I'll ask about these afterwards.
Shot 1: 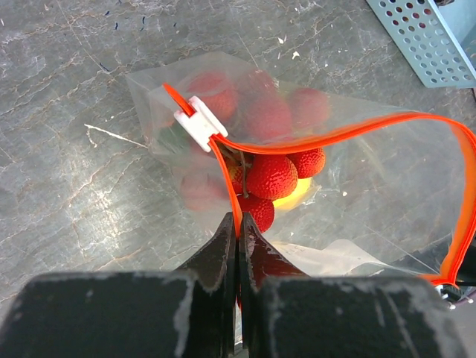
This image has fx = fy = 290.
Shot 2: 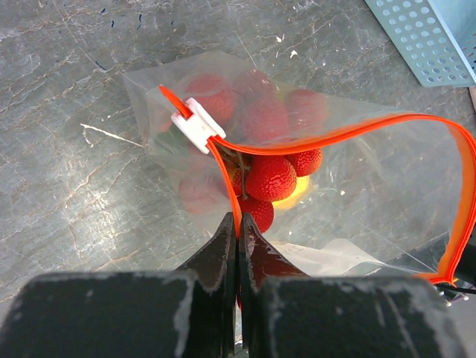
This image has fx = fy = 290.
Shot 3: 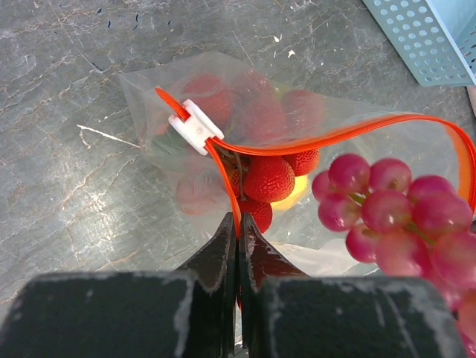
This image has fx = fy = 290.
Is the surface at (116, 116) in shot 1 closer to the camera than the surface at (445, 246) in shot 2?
yep

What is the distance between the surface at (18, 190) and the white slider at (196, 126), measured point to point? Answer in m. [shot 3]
0.222

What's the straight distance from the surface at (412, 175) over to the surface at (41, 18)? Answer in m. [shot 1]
0.524

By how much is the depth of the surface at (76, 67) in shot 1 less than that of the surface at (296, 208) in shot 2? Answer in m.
0.113

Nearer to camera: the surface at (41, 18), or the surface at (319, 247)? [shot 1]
surface at (41, 18)

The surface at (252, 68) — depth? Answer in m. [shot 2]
0.341

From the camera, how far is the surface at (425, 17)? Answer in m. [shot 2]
0.332

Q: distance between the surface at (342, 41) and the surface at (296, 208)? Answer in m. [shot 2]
0.228

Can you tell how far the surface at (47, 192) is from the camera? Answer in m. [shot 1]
0.295

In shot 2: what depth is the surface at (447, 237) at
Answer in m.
0.519

